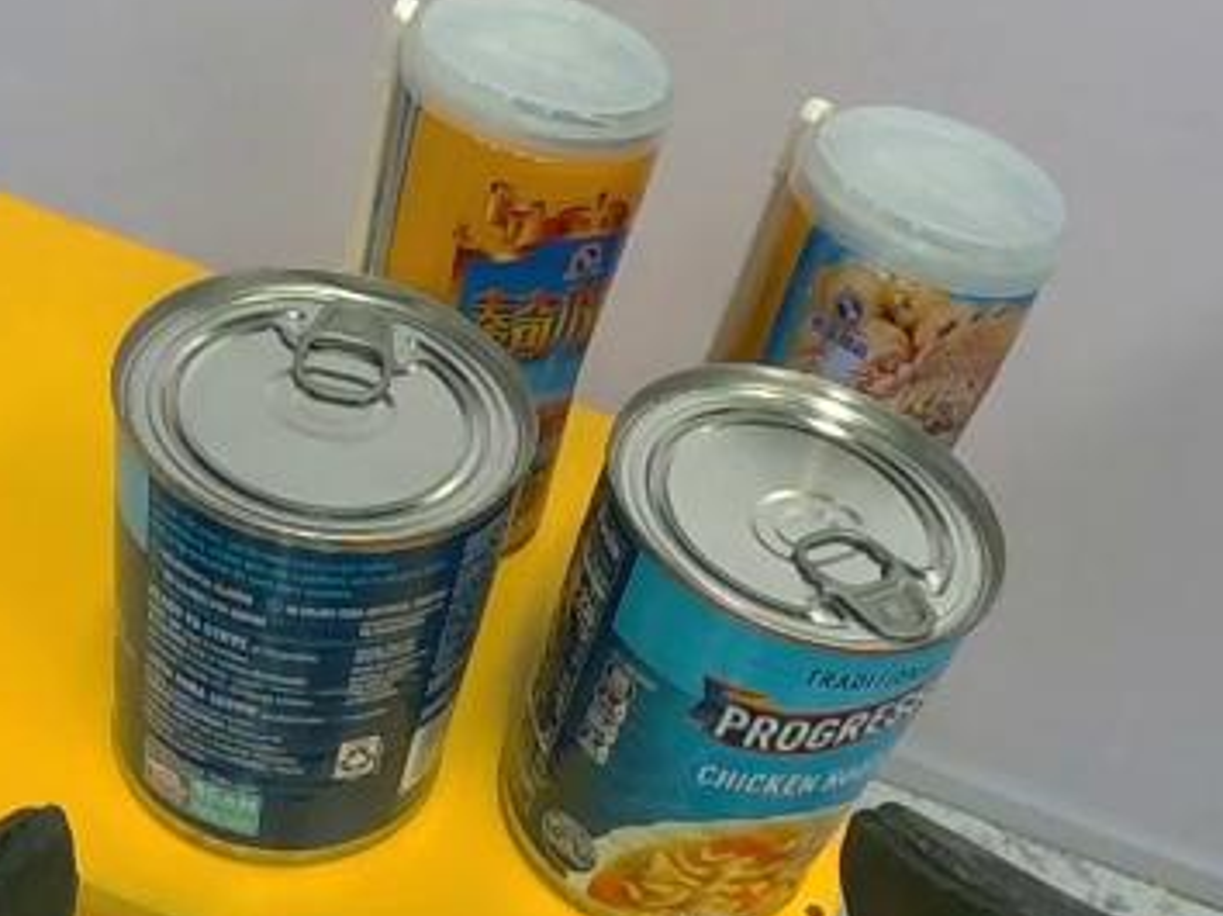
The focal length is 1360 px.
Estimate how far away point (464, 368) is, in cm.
29.3
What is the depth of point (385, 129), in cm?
33.5
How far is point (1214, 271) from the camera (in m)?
0.617
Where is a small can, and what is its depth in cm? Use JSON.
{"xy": [326, 437], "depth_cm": 27.2}
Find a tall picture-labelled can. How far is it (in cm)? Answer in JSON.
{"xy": [526, 119], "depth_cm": 30.3}
